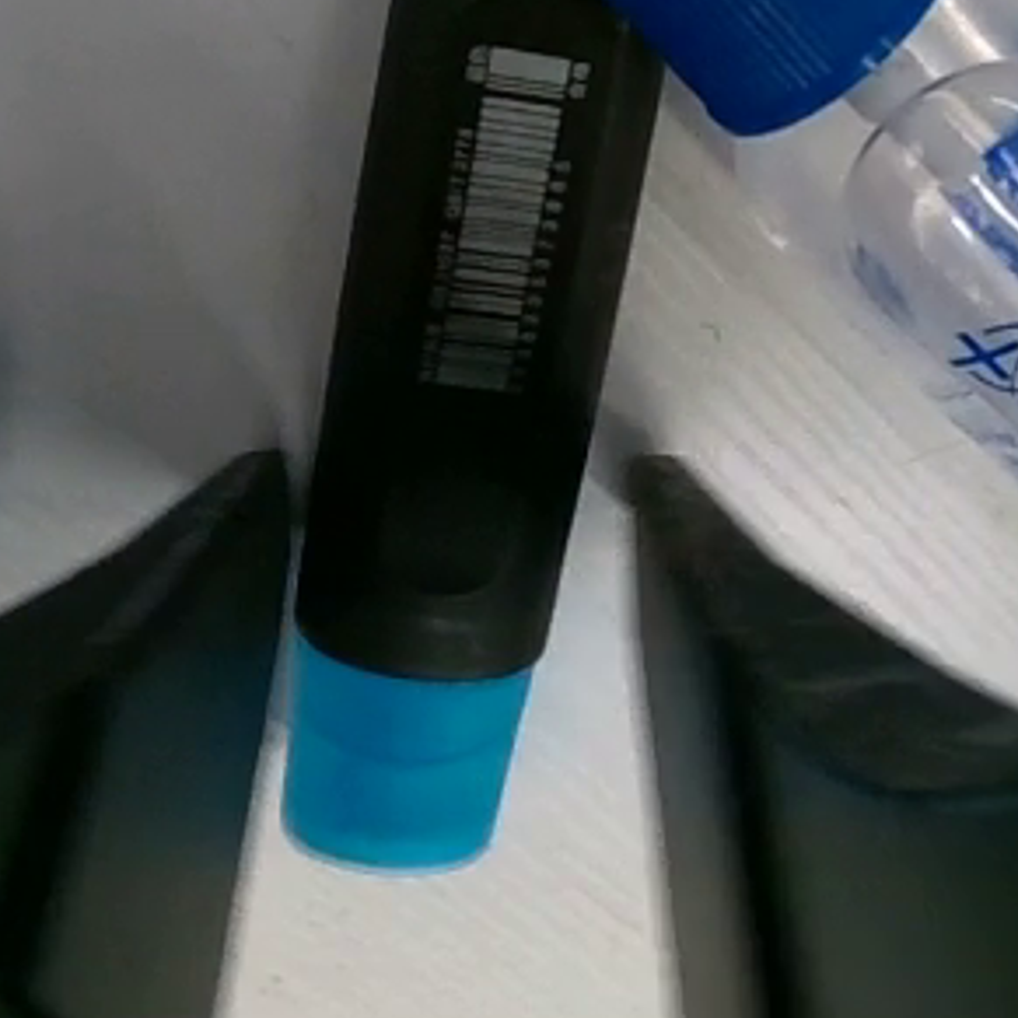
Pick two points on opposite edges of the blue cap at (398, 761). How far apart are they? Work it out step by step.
Physical size ≈ 2.4 cm
Edges: (291, 746), (503, 776)
Apparent size = √((503 − 291)² + (776 − 746)²) = 214 px
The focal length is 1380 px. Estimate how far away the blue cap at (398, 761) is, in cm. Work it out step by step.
Depth = focal length × physical size ÷ apparent size = 1380 × 2.4 ÷ 214 = 15.5 cm
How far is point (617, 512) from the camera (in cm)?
15.4
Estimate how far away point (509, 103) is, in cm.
11.4
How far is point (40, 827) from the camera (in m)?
0.072
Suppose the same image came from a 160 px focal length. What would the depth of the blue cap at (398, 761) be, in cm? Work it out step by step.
Depth = focal length × physical size ÷ apparent size = 160 × 2.4 ÷ 214 = 1.8 cm
